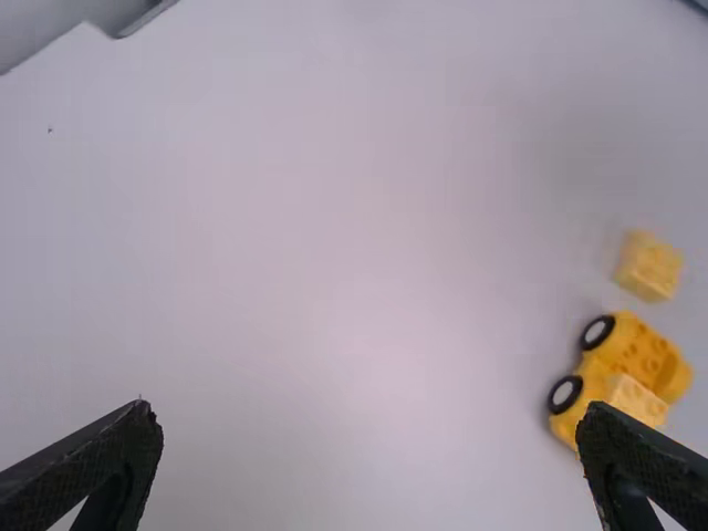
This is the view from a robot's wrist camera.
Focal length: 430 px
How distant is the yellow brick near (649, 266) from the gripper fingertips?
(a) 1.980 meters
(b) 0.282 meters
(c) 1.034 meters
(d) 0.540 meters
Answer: b
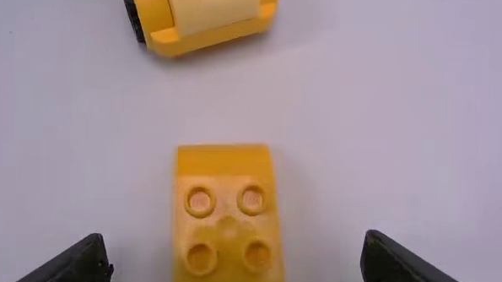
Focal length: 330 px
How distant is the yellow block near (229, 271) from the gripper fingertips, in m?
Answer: 0.007 meters
